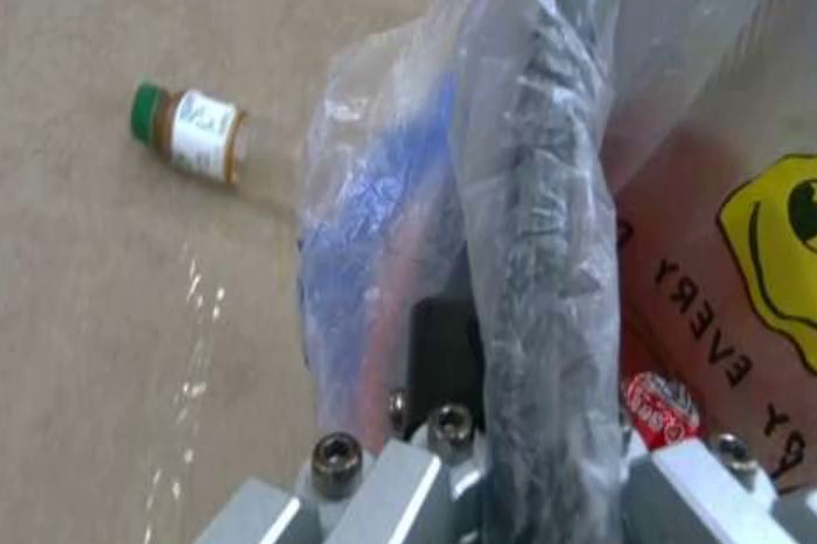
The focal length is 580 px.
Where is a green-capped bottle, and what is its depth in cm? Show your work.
Pixel: (188, 127)
Edges: (131, 112), (244, 149)
Span in pixels = √((244 − 131)² + (149 − 112)²) = 119 px
Physical span ≈ 9.8 cm
Distance from the camera = focal length × physical span / span in pixels = 580 × 9.8 / 119 = 47.8 cm
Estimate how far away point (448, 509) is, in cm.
9.4
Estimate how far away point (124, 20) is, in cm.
56.1
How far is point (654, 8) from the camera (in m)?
0.133
